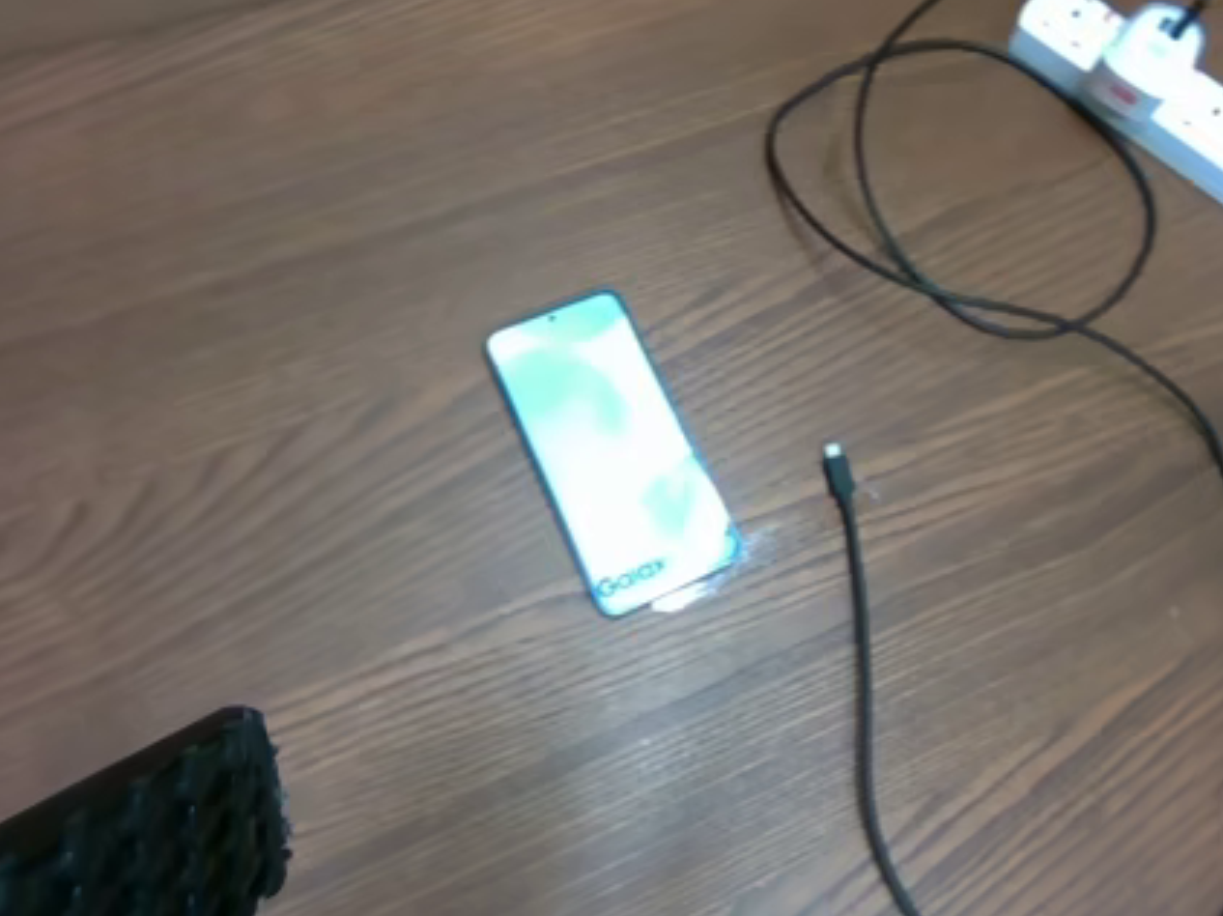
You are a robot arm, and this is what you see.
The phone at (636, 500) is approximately 2.8 in in width.
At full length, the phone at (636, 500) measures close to 6.3 in.
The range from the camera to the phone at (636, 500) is 18.3 in.
